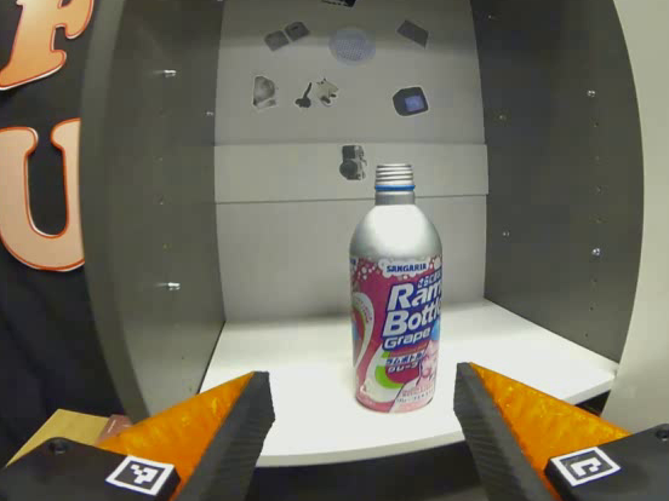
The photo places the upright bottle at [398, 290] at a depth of 23.8 cm.
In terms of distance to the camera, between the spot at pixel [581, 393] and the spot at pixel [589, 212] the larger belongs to the spot at pixel [589, 212].
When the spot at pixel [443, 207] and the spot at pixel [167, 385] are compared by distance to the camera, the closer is the spot at pixel [167, 385].
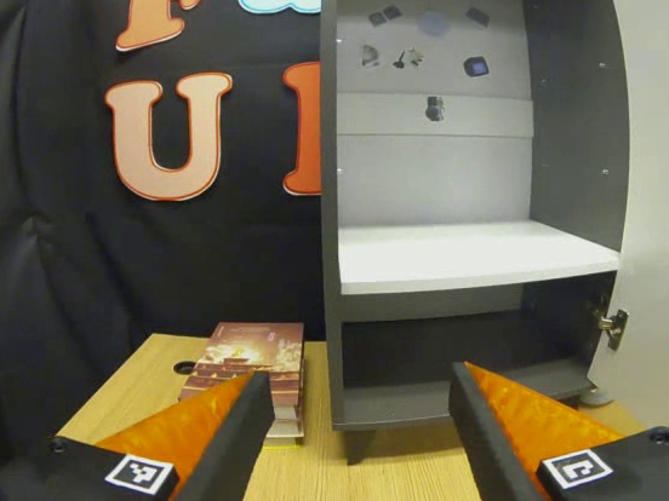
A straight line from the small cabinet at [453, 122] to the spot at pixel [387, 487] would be 65.0 cm long.
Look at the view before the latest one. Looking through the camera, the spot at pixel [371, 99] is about 45.7 cm away.
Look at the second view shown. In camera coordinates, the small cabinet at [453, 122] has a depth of 59.4 cm.
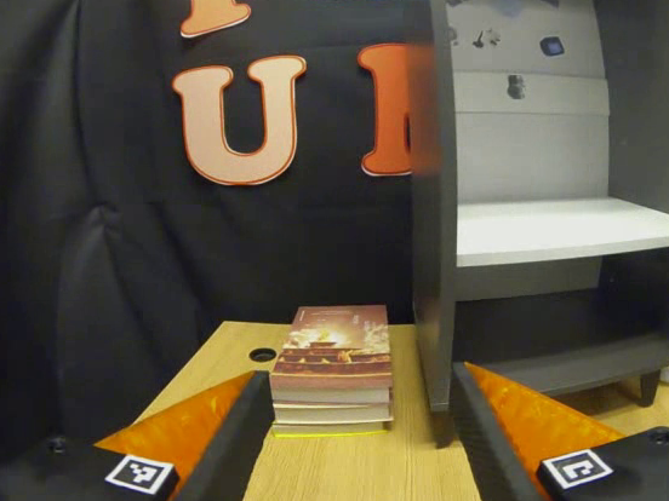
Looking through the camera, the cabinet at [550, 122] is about 55.0 cm away.
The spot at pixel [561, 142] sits 55.7 cm from the camera.
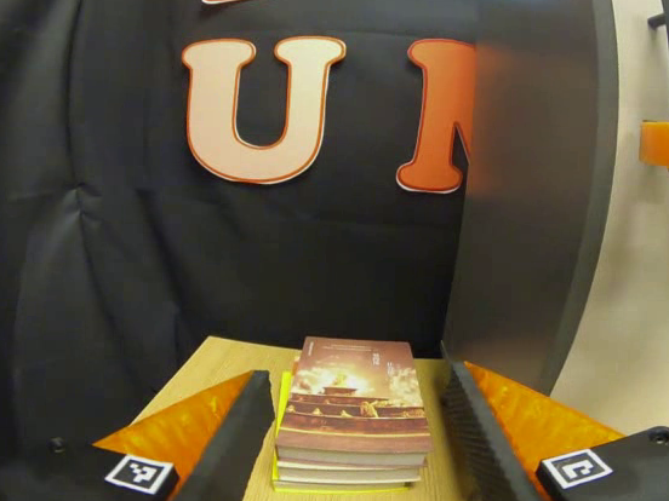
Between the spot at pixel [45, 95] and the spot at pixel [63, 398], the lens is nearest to the spot at pixel [45, 95].
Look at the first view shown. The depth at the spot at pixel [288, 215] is 45.7 cm.
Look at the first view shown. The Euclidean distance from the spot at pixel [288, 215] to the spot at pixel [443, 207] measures 19.7 cm.
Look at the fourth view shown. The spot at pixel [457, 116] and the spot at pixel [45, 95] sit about 81.8 cm from each other.
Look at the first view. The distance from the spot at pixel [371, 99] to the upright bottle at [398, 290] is 33.0 cm.
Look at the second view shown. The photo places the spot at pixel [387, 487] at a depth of 43.9 cm.
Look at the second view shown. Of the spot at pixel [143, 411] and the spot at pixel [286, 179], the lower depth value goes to the spot at pixel [143, 411].
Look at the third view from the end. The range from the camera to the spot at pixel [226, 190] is 82.1 cm.
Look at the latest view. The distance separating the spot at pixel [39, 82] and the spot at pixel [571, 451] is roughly 90.9 cm.
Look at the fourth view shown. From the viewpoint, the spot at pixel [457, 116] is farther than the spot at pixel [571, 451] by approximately 54.5 cm.
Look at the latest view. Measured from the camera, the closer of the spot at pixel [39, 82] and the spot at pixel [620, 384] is the spot at pixel [620, 384].
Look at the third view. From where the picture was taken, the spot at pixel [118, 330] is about 88.5 cm away.
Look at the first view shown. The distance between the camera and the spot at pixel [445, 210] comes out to 47.8 cm.
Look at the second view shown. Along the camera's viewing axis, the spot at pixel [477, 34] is 55.8 cm out.
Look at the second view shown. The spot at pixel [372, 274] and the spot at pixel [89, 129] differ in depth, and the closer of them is the spot at pixel [372, 274].
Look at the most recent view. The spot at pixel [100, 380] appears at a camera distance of 76.3 cm.
